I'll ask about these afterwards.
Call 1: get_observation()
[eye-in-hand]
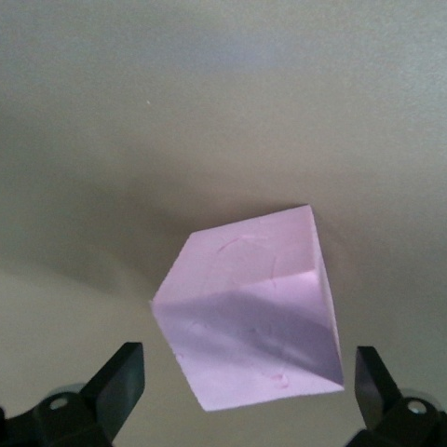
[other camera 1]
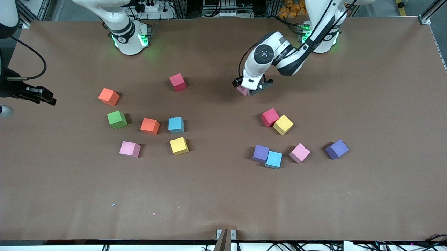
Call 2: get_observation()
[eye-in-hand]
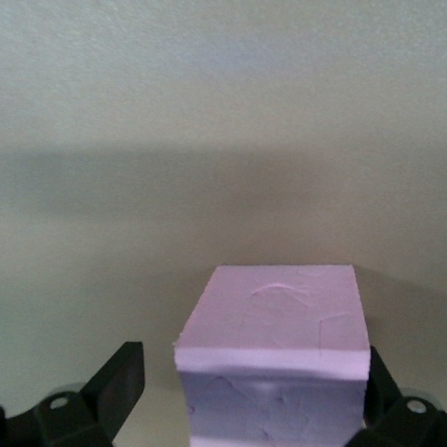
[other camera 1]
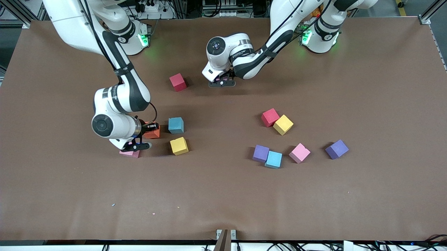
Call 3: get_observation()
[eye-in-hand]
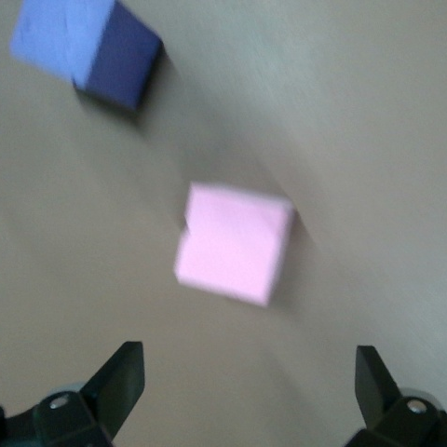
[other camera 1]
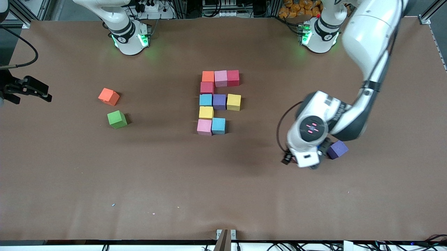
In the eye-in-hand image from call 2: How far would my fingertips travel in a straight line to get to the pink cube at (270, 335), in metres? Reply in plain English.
The pink cube at (270, 335) lies roughly 0.057 m from the fingertips.
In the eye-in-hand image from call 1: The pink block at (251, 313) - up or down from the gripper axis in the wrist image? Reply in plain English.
In the camera picture, the vertical way to aim at the pink block at (251, 313) is up.
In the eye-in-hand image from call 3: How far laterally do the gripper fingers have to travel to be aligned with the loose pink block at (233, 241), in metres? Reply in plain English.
The horizontal offset in the image from the tool tip to the loose pink block at (233, 241) is 0.014 m to the left.
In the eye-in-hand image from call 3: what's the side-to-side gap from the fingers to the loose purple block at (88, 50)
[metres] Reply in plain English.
The off-center distance of the loose purple block at (88, 50) from the gripper centerline is 0.106 m to the left.
